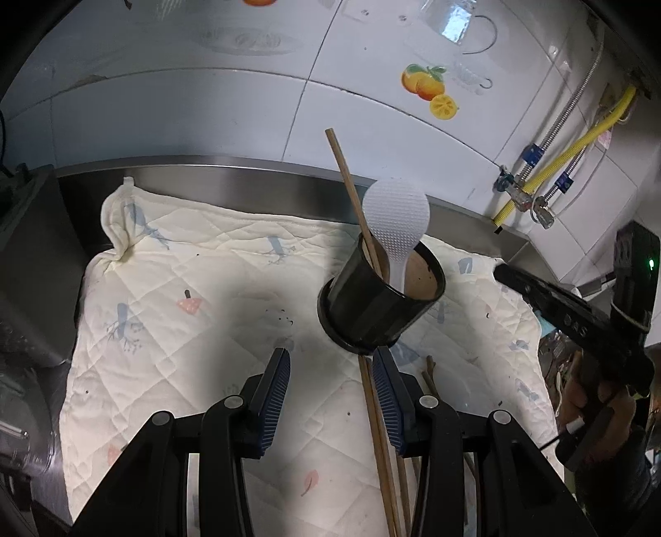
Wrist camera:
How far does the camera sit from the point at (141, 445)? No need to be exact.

about 2 in

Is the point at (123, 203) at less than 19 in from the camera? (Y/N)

Y

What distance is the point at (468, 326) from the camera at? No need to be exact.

about 15 in

